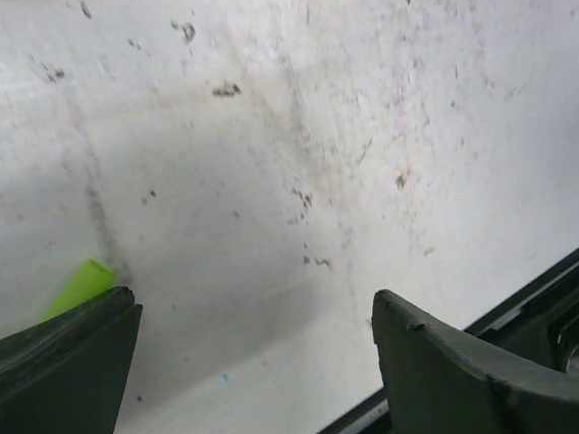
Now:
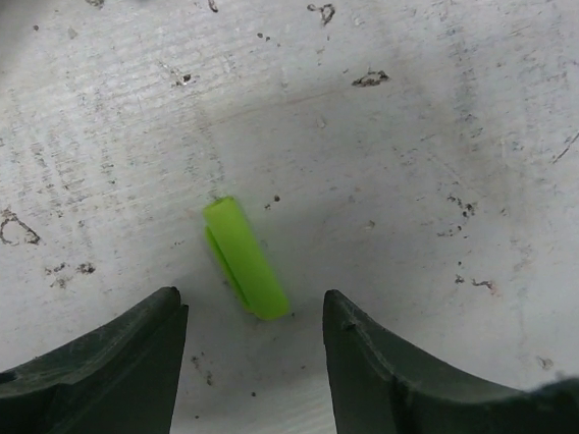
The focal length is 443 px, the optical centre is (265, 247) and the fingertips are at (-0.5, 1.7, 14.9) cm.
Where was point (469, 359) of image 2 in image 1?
[321, 328]
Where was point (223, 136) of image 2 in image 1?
[100, 133]
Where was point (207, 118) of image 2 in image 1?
[83, 115]
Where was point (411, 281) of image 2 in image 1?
[270, 265]
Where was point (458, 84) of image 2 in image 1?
[290, 100]
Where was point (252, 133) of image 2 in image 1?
[127, 132]
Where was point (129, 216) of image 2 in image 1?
out of view
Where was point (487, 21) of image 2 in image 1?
[305, 55]
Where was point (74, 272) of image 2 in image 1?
out of view
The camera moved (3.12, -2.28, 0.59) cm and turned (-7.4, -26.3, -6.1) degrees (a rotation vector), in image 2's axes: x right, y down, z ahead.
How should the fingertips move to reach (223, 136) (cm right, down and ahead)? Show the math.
Match in image 1: (100, 133)
Lens distortion: small
Corrected for the turn = (100, 133) rotated by (7.4, 26.3, 6.1) degrees = (324, 71)
Parallax in x = 324 − 223 = 101 px
Pixels from centre = 324 − 265 = 59 px
Depth = (focal length × move right − pixels from centre × move ahead) ÷ parallax = (443 × 3.12 − 59 × 0.59) ÷ 101 = (1382.16 − 34.81) ÷ 101 = 1347.35 ÷ 101 = 13.3 cm
Right of the camera = (x − centre x) × depth ÷ focal length = (223 − 265) × 13.3 ÷ 443 = -1.3 cm
Down from the camera = (y − centre y) × depth ÷ focal length = (136 − 247) × 13.3 ÷ 443 = -3.3 cm
From the fingertips = (right, down, depth) − fingertips = (-1.3, -3.3, 13.3) − (-0.5, 1.7, 14.9) = (-0.8, -5.0, -1.6) cm
Between the fingers? no
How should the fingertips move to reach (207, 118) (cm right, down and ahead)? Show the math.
Match in image 1: (83, 115)
Lens distortion: small
Corrected for the turn = (83, 115) rotated by (7.4, 26.3, 6.1) degrees = (310, 53)
Parallax in x = 310 − 207 = 103 px
Pixels from centre = 310 − 265 = 45 px
Depth = (focal length × move right − pixels from centre × move ahead) ÷ parallax = (443 × 3.12 − 45 × 0.59) ÷ 103 = (1382.16 − 26.55) ÷ 103 = 1355.61 ÷ 103 = 13.2 cm
Right of the camera = (x − centre x) × depth ÷ focal length = (207 − 265) × 13.2 ÷ 443 = -1.7 cm
Down from the camera = (y − centre y) × depth ÷ focal length = (118 − 247) × 13.2 ÷ 443 = -3.8 cm
From the fingertips = (right, down, depth) − fingertips = (-1.7, -3.8, 13.2) − (-0.5, 1.7, 14.9) = (-1.2, -5.5, -1.7) cm
Between the fingers? no
